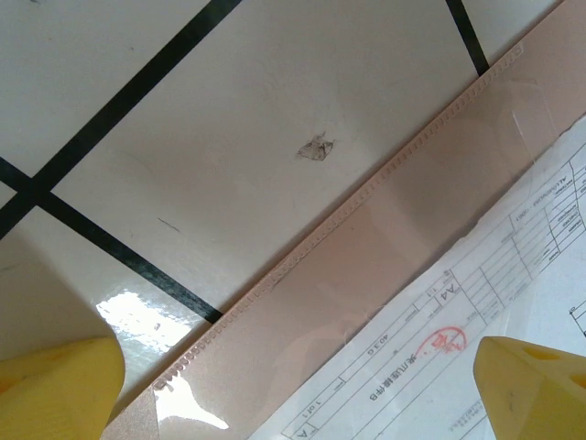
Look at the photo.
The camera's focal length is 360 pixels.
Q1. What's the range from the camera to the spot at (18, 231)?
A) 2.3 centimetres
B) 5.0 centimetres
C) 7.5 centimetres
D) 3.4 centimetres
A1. C

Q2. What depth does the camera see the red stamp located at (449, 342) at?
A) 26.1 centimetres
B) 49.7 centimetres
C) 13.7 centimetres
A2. C

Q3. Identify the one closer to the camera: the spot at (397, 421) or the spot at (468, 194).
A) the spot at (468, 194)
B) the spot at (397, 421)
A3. A

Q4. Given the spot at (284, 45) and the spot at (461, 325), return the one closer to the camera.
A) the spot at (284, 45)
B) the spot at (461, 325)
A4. A

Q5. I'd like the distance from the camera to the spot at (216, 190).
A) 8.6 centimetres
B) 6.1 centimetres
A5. A

